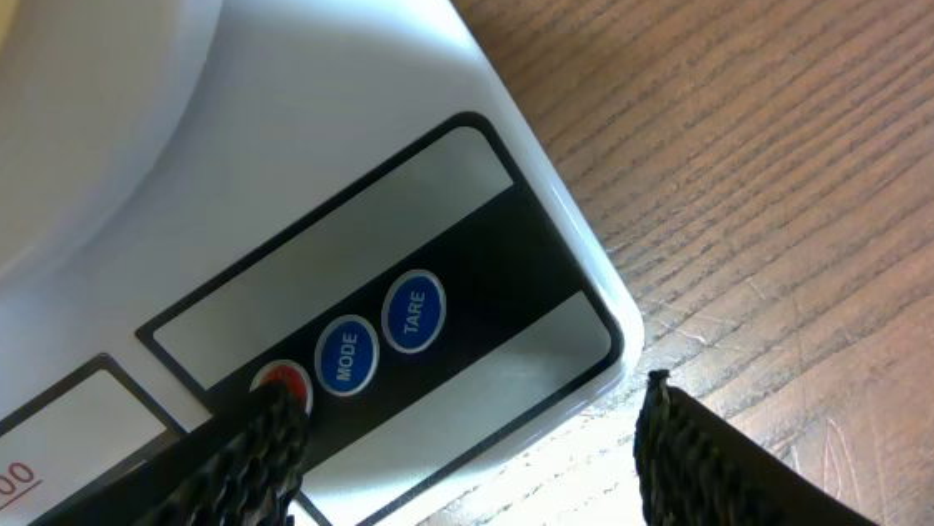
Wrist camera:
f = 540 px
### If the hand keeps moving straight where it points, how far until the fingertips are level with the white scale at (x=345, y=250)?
0.009 metres

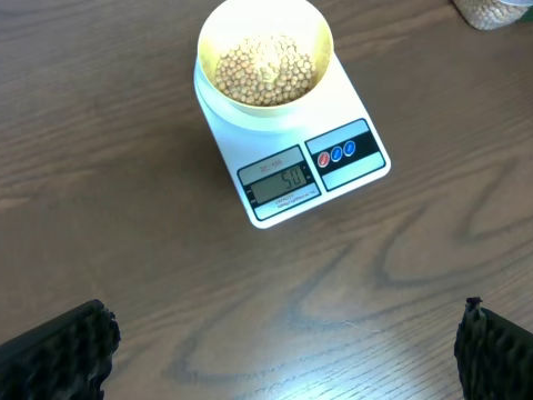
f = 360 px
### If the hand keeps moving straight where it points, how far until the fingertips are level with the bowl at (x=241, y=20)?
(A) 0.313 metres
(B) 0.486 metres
(A) 0.313 metres

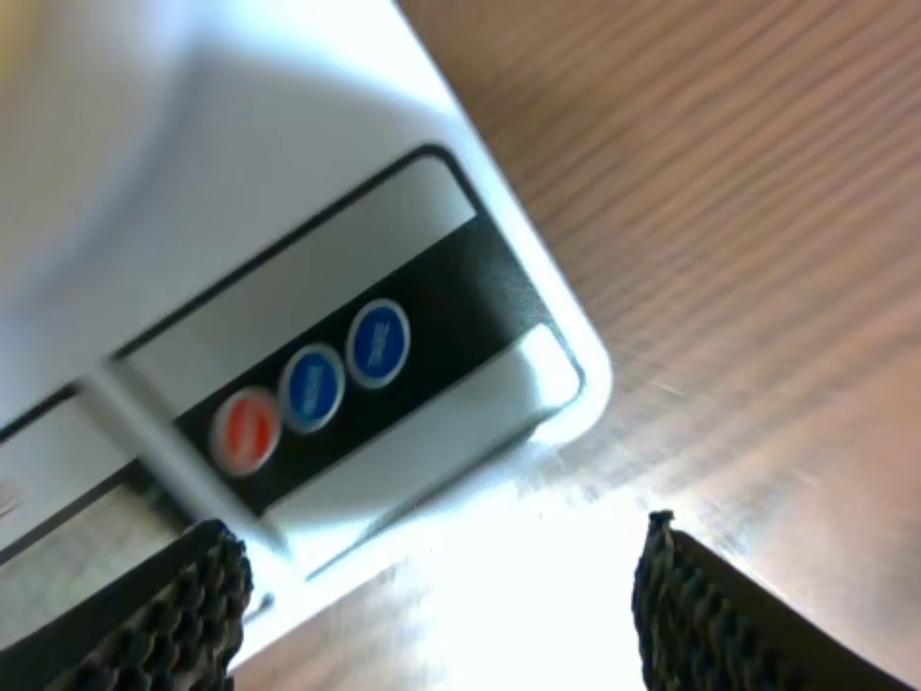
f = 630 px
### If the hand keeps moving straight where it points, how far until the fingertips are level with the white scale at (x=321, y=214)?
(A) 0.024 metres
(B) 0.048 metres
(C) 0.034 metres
(C) 0.034 metres

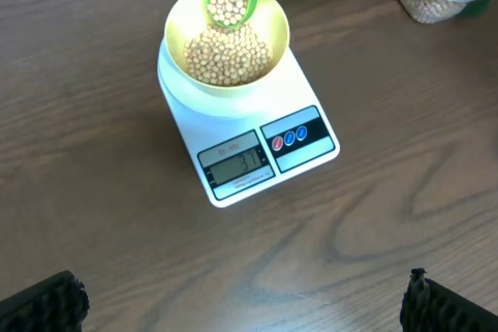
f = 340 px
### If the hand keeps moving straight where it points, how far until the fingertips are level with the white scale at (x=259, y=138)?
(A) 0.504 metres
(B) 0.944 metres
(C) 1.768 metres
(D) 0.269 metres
(D) 0.269 metres

